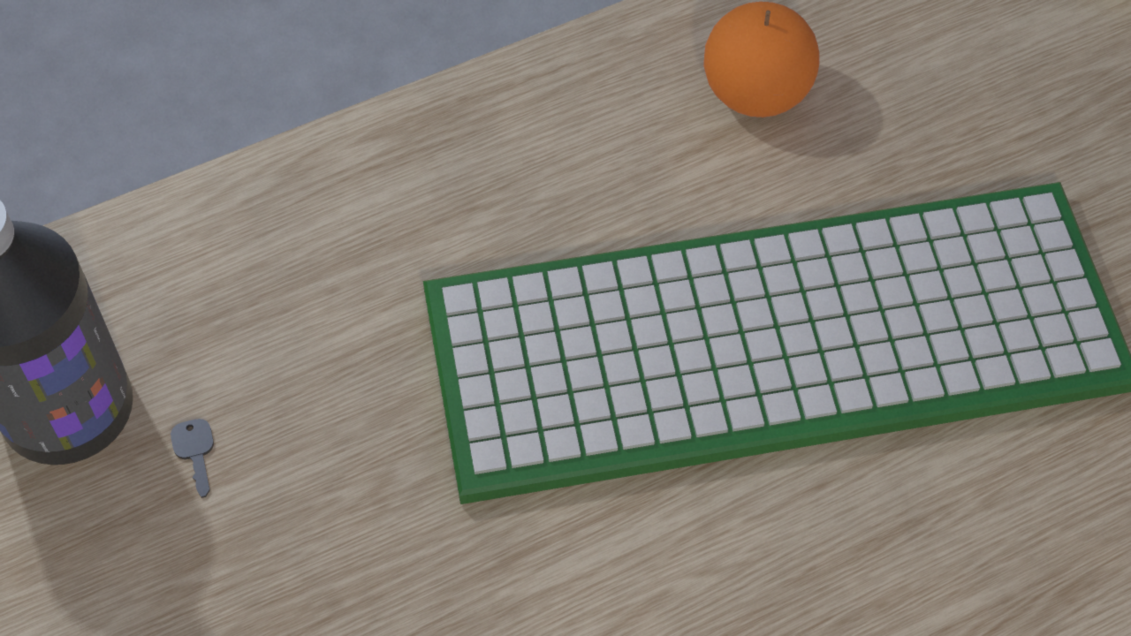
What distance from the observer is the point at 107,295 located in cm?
96.1

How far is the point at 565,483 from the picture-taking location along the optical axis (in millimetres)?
895

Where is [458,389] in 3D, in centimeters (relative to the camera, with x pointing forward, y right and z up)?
(91.4, -5.5, -3.7)

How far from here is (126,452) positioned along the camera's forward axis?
2.989 feet

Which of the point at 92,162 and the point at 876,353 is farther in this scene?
the point at 92,162

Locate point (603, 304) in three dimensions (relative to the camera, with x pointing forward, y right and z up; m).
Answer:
(0.938, 0.020, 0.007)

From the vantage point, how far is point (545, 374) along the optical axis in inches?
36.03

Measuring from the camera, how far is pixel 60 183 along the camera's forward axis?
2.16 meters

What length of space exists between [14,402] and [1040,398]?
513 millimetres

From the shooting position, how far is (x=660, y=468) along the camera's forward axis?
90.0 cm

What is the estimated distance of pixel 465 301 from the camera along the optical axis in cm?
93.9

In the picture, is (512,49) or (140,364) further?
(512,49)

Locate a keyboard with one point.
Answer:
(770, 340)

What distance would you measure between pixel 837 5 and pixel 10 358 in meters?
0.53

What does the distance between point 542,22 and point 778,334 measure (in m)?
1.43

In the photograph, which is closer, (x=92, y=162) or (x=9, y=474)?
(x=9, y=474)

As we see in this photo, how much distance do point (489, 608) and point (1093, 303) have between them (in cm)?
35.8

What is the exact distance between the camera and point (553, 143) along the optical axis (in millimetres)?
1015
